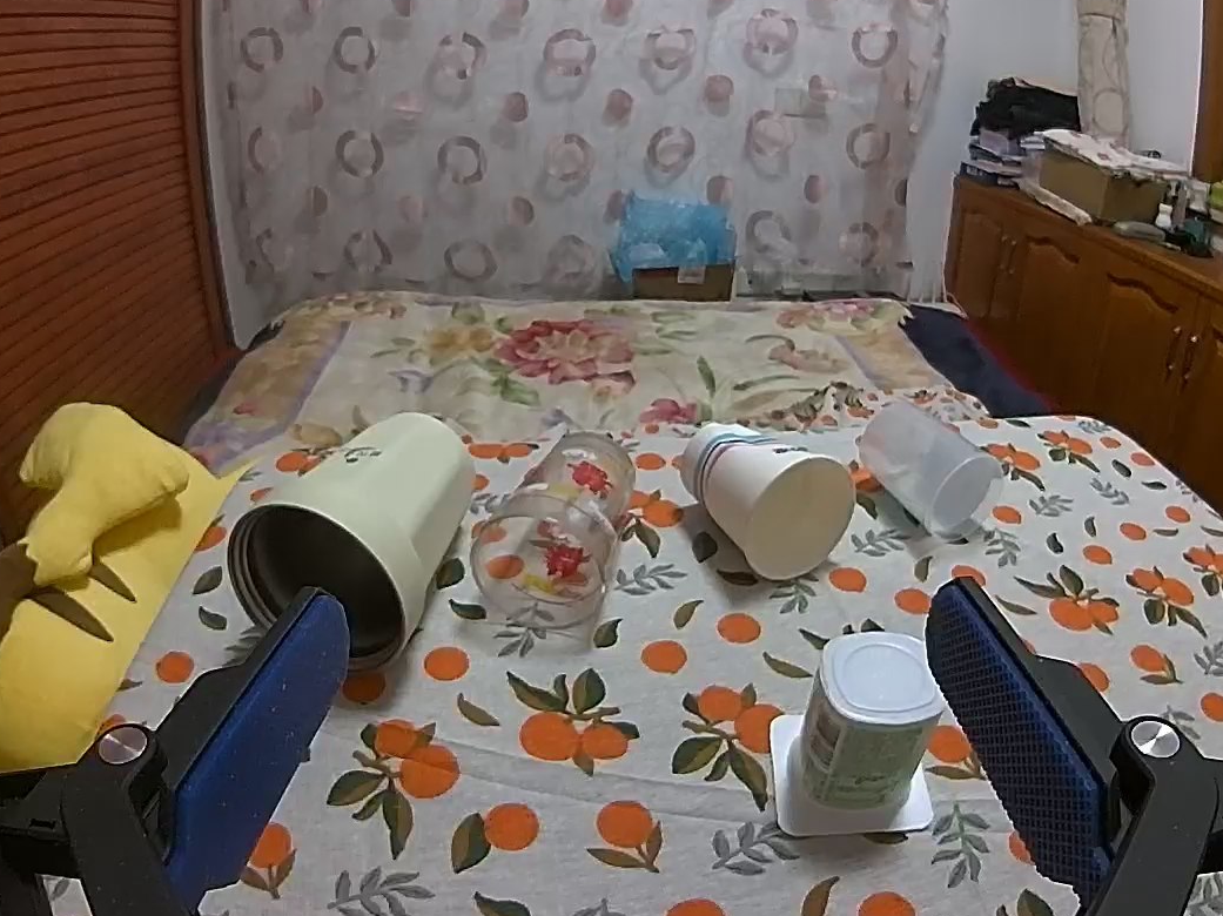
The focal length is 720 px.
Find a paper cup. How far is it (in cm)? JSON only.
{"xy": [773, 502], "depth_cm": 35.0}
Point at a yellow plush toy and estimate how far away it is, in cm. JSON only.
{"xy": [53, 587], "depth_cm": 40.8}
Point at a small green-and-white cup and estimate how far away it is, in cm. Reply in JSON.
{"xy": [864, 734], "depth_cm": 21.4}
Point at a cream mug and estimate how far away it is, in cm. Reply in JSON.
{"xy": [358, 534], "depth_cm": 26.8}
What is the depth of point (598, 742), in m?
0.273
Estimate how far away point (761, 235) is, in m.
2.290
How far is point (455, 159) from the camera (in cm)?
210.4
